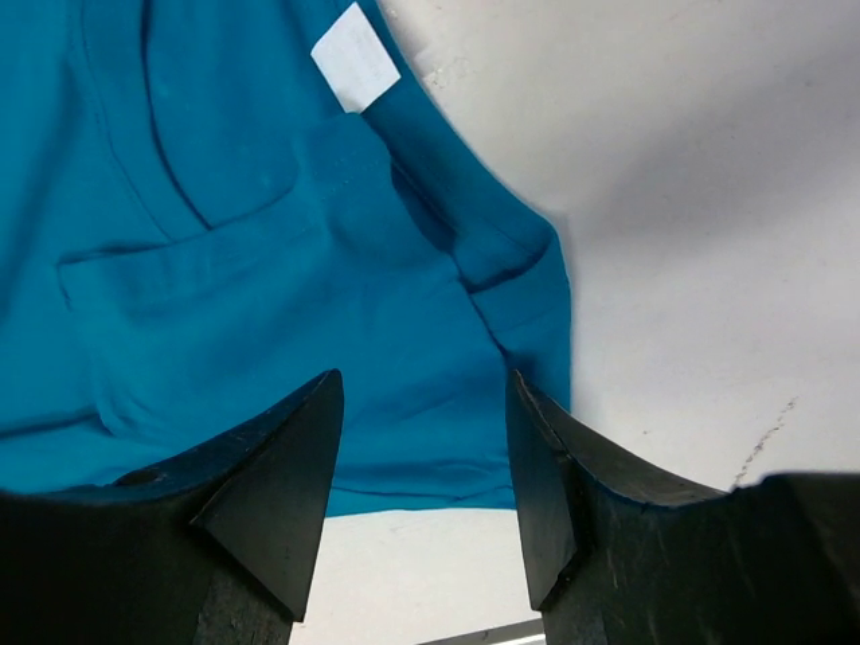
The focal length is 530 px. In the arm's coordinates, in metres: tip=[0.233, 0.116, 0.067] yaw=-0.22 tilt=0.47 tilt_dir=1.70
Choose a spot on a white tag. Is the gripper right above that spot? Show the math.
White tag: at (356, 66)
Going straight down, the gripper lands at: (452, 308)
Gap right in the picture ≈ -0.031 m
Gap up in the picture ≈ 0.082 m
Picture right, in the arm's axes = (cos(yaw), sin(yaw)) = (cos(-0.22), sin(-0.22)) = (0.976, -0.218)
Picture up, in the arm's axes = (-sin(yaw), cos(yaw)) = (0.218, 0.976)
Move = gap right × picture right + gap up × picture up = -0.031 × (0.976, -0.218) + 0.082 × (0.218, 0.976) = (-0.012, 0.087) m
Target = tip + move = (0.233, 0.116) + (-0.012, 0.087) = (0.221, 0.203) m
Length of the move = √((-0.012)² + 0.087²) = 0.088 m
Lined up (within 0.02 m)? 0.088 ≥ 0.02, so no
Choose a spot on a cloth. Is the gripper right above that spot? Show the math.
Cloth: at (219, 238)
Going straight down, the gripper lands at: (452, 308)
Gap right in the picture ≈ -0.089 m
Gap up in the picture ≈ 0.023 m
Picture right, in the arm's axes = (cos(yaw), sin(yaw)) = (cos(-0.22), sin(-0.22)) = (0.976, -0.218)
Picture up, in the arm's axes = (-sin(yaw), cos(yaw)) = (0.218, 0.976)
Move = gap right × picture right + gap up × picture up = -0.089 × (0.976, -0.218) + 0.023 × (0.218, 0.976) = (-0.082, 0.042) m
Target = tip + move = (0.233, 0.116) + (-0.082, 0.042) = (0.151, 0.158) m
Length of the move = √((-0.082)² + 0.042²) = 0.092 m
Lined up (within 0.02 m)? 0.092 ≥ 0.02, so no
